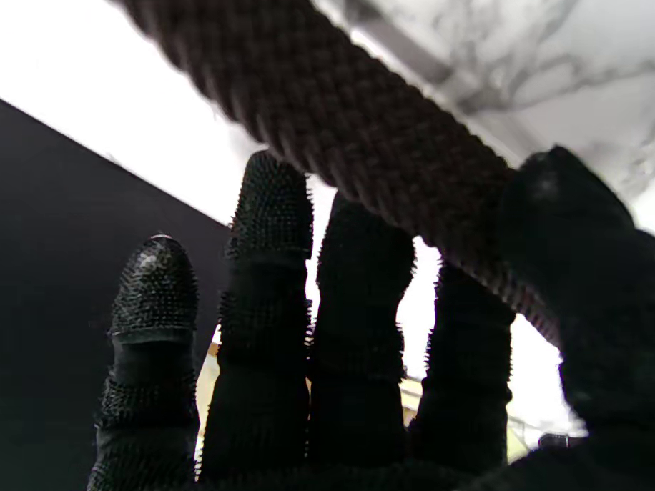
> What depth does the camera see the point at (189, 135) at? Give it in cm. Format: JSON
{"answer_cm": 12.9}
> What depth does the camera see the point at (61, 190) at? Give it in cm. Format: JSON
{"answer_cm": 14.5}
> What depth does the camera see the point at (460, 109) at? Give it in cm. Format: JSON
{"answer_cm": 9.4}
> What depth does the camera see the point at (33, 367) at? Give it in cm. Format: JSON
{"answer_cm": 13.1}
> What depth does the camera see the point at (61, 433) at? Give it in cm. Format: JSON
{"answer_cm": 13.3}
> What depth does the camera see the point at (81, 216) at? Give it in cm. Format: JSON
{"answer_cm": 14.8}
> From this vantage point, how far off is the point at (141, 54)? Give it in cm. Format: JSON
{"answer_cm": 10.3}
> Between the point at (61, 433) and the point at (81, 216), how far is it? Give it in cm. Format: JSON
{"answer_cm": 7.7}
